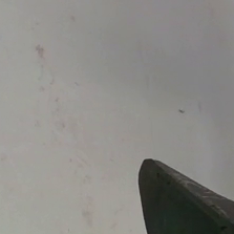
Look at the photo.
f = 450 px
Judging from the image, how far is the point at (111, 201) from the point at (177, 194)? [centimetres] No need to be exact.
37 cm

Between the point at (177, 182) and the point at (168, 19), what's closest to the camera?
the point at (177, 182)

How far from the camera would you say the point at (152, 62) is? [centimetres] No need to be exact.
60 cm

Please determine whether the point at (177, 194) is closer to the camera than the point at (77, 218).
yes

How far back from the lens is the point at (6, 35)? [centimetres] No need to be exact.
43 cm

